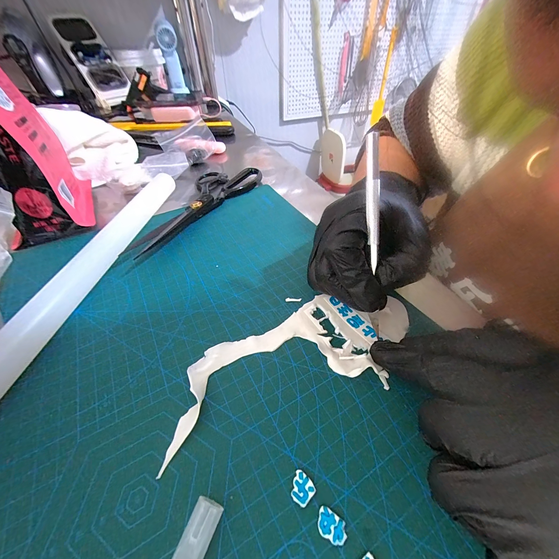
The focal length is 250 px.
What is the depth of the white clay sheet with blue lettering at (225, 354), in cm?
17.7
